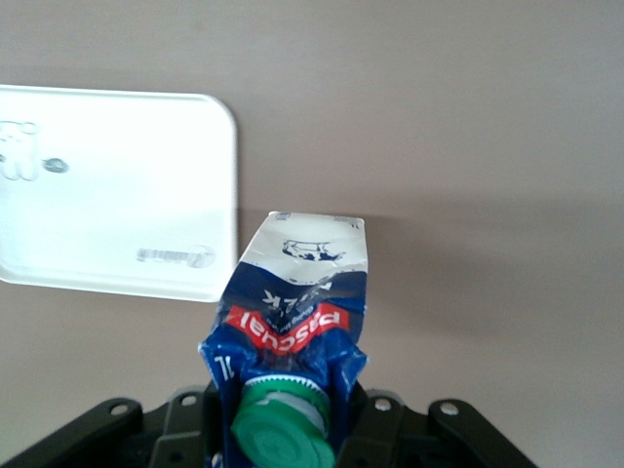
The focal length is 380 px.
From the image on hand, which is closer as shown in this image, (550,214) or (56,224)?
(550,214)

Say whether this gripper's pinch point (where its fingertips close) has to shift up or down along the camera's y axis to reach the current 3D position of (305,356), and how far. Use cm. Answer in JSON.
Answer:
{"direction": "up", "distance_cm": 1.9}

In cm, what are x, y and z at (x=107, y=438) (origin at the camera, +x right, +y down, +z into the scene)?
(-5.5, 5.4, 9.9)

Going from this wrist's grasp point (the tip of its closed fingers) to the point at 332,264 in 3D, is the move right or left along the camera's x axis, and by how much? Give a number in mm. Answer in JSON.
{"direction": "right", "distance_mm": 20}

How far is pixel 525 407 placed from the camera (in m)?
0.431

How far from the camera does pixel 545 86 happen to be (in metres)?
0.333

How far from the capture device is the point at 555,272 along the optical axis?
1.252 feet

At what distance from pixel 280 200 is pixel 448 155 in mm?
170

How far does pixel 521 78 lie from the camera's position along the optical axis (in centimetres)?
33.3

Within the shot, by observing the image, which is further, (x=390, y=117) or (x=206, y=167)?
(x=206, y=167)

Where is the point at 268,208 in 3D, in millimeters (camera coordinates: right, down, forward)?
(-47, -28, 390)

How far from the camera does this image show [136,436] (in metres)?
0.104

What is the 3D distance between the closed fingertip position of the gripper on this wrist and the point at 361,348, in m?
0.281

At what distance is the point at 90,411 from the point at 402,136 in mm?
324

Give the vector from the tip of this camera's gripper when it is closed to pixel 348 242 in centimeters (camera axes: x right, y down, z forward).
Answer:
(3.1, -5.6, 6.6)

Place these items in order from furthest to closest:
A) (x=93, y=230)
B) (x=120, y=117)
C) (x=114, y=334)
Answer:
(x=114, y=334)
(x=93, y=230)
(x=120, y=117)

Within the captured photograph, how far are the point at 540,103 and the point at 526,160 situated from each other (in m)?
0.051

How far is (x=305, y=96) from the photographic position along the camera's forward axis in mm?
356

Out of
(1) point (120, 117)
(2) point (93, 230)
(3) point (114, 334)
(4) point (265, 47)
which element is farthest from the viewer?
(3) point (114, 334)

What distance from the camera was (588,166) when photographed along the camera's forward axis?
0.349 m

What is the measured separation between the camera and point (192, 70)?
1.176 feet

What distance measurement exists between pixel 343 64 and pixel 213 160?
0.154 meters

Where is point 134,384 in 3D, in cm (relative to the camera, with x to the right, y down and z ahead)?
(-22.9, 18.9, 47.5)

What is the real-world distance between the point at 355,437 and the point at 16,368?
567 mm

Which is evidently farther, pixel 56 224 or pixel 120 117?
pixel 56 224

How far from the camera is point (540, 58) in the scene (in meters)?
0.327

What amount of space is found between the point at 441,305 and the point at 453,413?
1.026 ft
